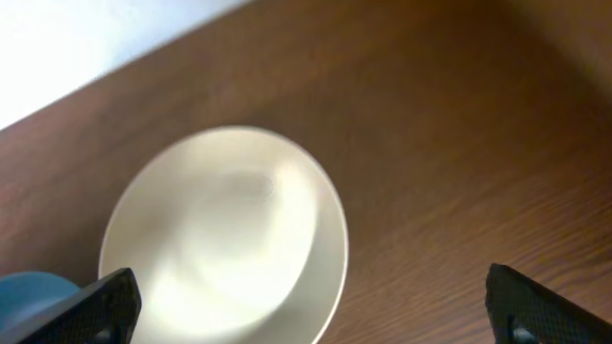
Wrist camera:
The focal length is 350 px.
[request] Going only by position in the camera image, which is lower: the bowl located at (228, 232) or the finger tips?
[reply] the finger tips
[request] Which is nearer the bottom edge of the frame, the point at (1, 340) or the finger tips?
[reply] the point at (1, 340)
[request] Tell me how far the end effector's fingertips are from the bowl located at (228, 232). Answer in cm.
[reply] 22.8
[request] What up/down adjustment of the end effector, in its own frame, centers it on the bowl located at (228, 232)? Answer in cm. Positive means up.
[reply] -11.6
